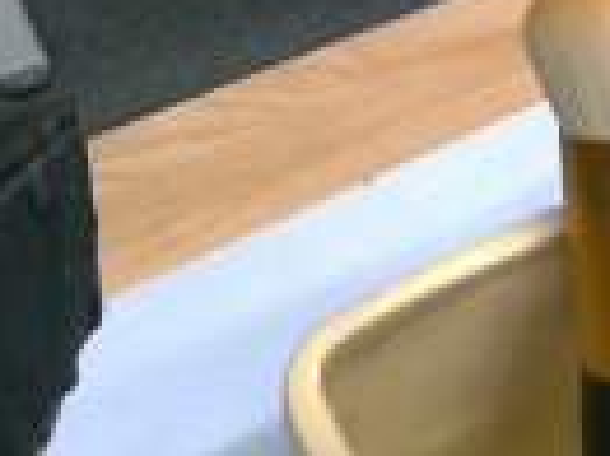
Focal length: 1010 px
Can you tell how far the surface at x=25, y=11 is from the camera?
approx. 146.9cm
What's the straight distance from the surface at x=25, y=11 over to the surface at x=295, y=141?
approx. 117.2cm
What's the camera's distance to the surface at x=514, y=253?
approx. 18.6cm
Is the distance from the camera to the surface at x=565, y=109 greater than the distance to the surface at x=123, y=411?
no
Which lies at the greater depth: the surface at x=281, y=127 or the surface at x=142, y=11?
the surface at x=142, y=11
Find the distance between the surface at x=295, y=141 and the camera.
approx. 39.9cm
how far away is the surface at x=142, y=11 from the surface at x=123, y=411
approx. 127.2cm
